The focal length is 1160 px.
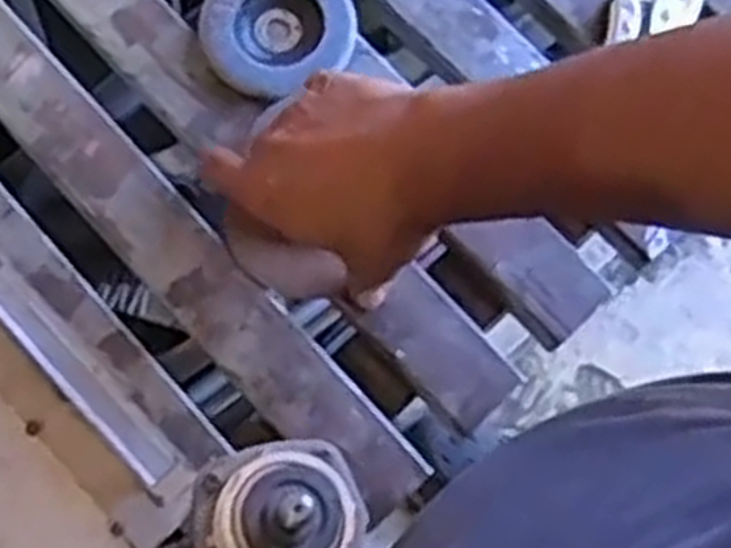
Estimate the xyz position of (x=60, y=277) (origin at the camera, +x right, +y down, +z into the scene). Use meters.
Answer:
(-0.179, 0.002, 0.664)

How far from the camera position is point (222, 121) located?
690 millimetres

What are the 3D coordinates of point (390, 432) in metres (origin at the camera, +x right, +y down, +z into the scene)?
(0.012, 0.088, 0.661)

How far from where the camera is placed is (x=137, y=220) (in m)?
0.676

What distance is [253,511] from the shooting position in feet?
1.160

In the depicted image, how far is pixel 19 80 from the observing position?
68.4 centimetres

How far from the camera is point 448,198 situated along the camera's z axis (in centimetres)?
54.0

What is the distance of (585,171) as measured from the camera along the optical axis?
0.492 meters

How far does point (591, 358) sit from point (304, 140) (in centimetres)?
106.2

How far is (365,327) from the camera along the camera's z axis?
682 mm

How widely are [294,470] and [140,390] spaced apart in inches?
12.39

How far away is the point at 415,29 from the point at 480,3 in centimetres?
4.4

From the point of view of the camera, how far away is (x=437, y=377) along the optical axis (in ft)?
2.220

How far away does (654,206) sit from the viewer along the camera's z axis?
0.495 metres

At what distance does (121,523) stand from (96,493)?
0.021 m

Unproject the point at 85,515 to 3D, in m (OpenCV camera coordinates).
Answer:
(-0.153, 0.131, 0.630)

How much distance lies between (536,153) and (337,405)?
227 mm
